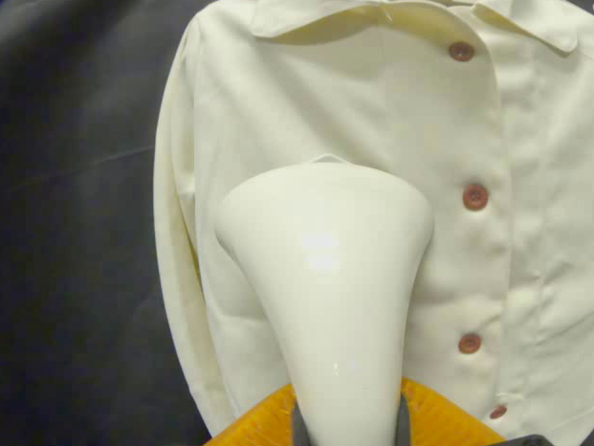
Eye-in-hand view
farther one between the spot at pixel (194, 264) and the spot at pixel (408, 394): The spot at pixel (194, 264).
estimated depth of the spot at pixel (388, 42): 14.9 centimetres.
depth to the spot at pixel (329, 75): 16.2 centimetres.
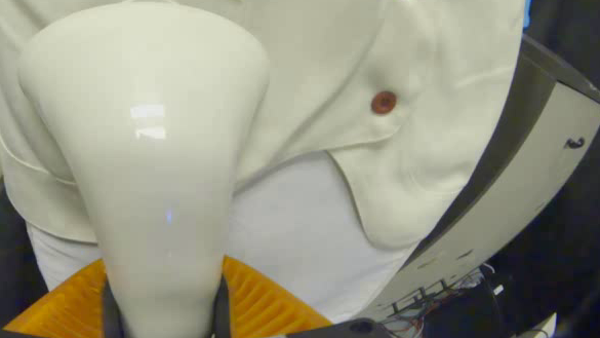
farther one between the spot at pixel (400, 41) and the spot at pixel (324, 203): The spot at pixel (324, 203).
estimated depth of the spot at pixel (344, 299): 33.4 centimetres.
depth to the spot at pixel (15, 43): 10.1 centimetres.
